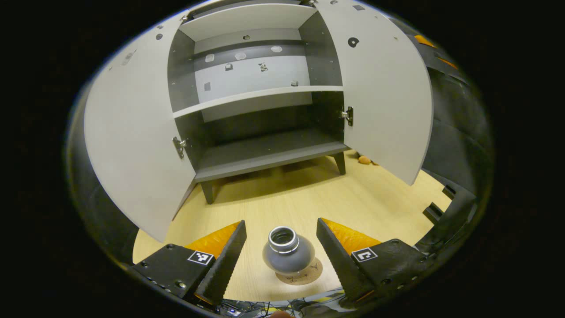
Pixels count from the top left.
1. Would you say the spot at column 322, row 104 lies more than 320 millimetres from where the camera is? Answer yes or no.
yes
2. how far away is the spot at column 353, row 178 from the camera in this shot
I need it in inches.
approx. 15.6 inches
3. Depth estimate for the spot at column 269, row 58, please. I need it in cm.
approx. 43.7 centimetres
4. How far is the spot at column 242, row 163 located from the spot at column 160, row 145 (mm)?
approx. 205 millimetres
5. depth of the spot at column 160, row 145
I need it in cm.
approx. 19.3 centimetres
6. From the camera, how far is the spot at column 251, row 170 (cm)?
approx. 32.7 centimetres
